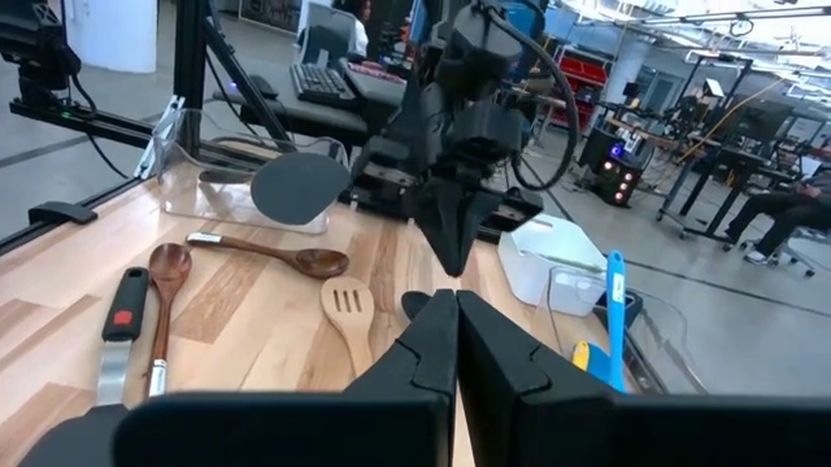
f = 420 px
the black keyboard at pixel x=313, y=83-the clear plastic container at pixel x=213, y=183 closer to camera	The clear plastic container.
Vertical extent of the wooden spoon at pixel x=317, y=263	2 cm.
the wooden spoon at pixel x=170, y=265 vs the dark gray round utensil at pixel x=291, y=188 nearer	The wooden spoon.
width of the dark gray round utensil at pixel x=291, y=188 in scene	11 cm.
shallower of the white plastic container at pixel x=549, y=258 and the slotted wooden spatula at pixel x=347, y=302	The slotted wooden spatula.
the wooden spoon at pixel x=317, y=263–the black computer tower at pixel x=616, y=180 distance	481 cm.
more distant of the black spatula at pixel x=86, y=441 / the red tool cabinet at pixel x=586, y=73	The red tool cabinet.
